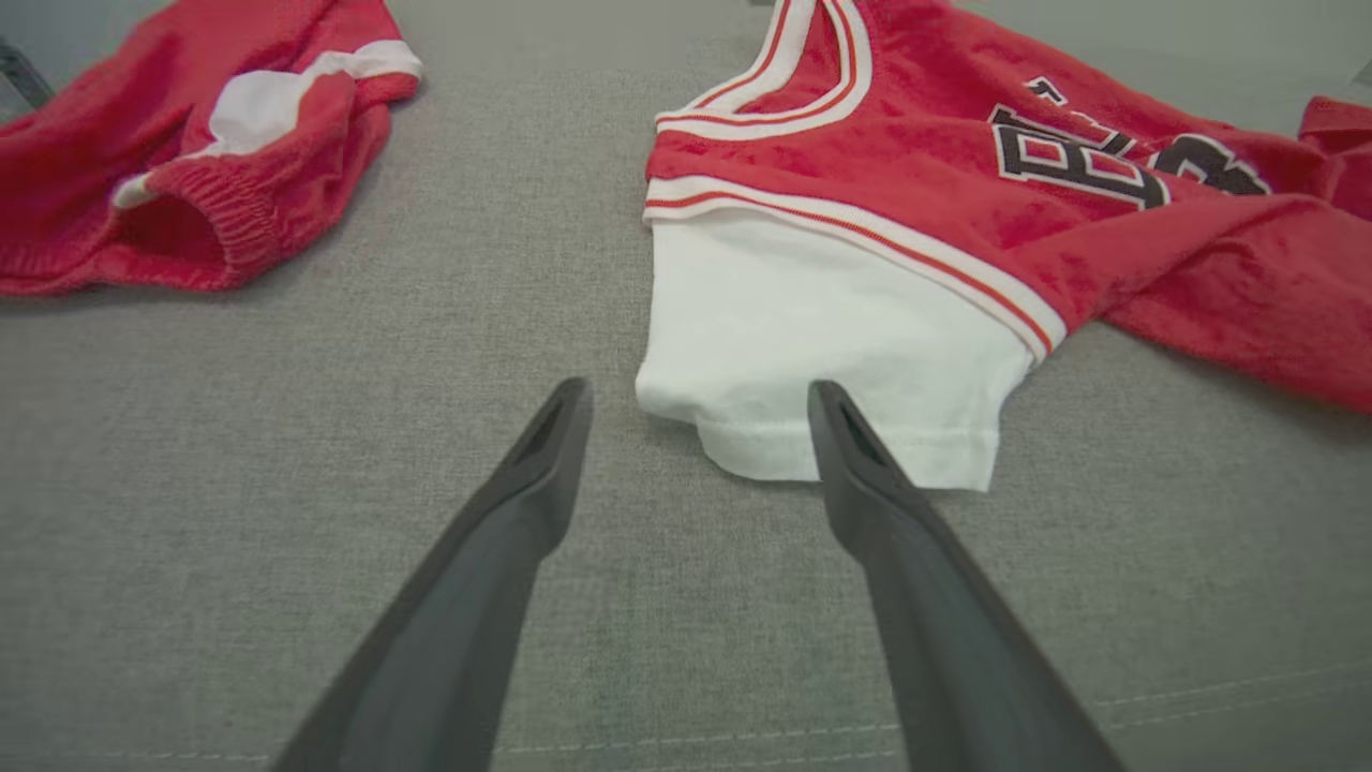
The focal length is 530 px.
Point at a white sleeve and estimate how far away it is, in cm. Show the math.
Position in the image: (835, 353)
Endpoints: (651, 311), (999, 429)
Span in the image = √((999 - 651)² + (429 - 311)²) = 367 px
True span ≈ 11.0 cm
Distance from the camera = focal length × true span / span in the image = 530 × 11.0 / 367 = 15.9 cm
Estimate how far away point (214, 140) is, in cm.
19.6
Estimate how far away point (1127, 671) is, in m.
0.138
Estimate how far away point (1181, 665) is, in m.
0.139
